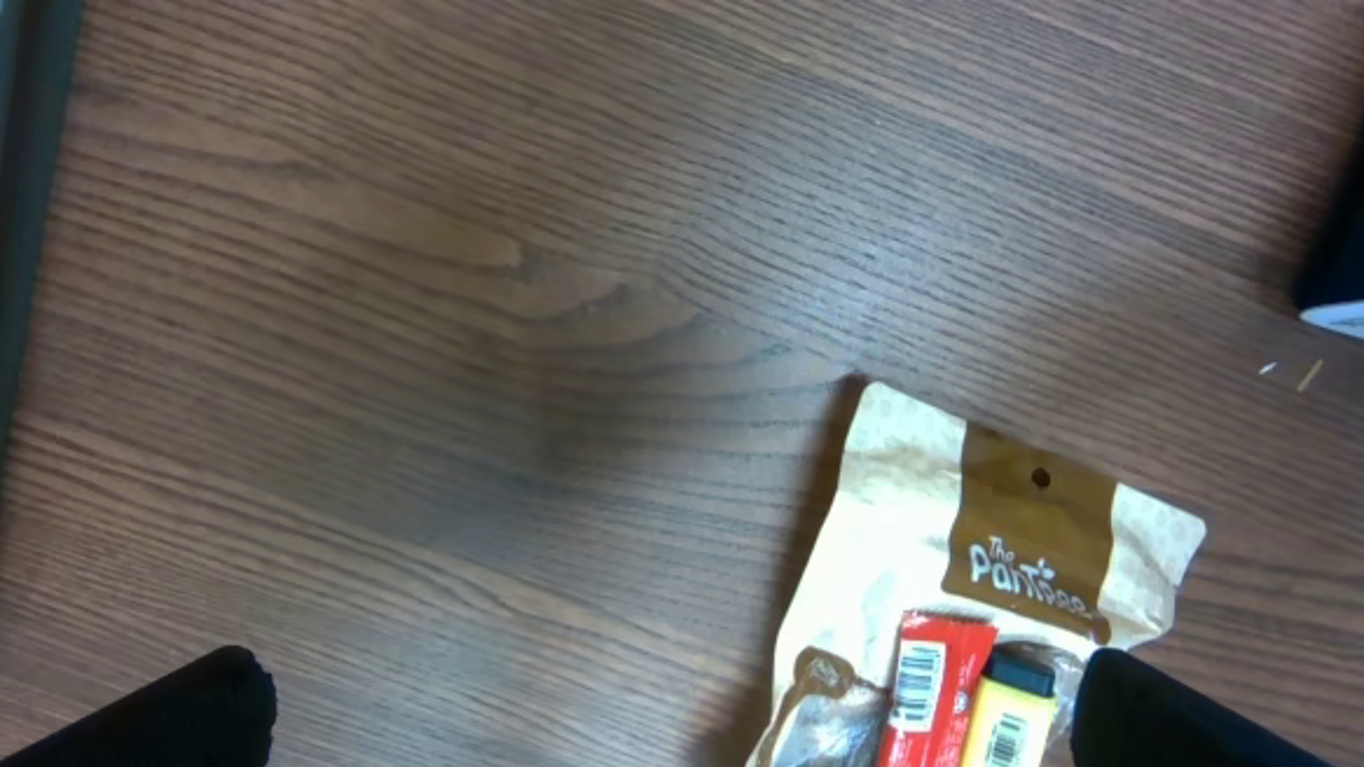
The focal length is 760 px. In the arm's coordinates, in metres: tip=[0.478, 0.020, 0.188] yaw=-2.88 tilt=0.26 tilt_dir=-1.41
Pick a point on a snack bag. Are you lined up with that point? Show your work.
Snack bag: pixel (979, 529)
Going straight down, the gripper lands at: (640, 414)
Offset right in the image ≈ 0.116 m
Offset up in the image ≈ -0.034 m
Image right, in the arm's axes = (cos(yaw), sin(yaw)) = (cos(-2.88), sin(-2.88)) = (-0.966, -0.259)
Image up, in the arm's axes = (-sin(yaw), cos(yaw)) = (0.259, -0.966)
Move = offset right × image right + offset up × image up = 0.116 × (-0.966, -0.259) + (-0.034) × (0.259, -0.966) = (-0.121, 0.003) m
Goal = tip + move = (0.478, 0.020) + (-0.121, 0.003) = (0.357, 0.023) m
Distance to move = √((-0.121)² + 0.003²) = 0.121 m
Lined up (within 0.02 m)? 0.121 ≥ 0.02, so no
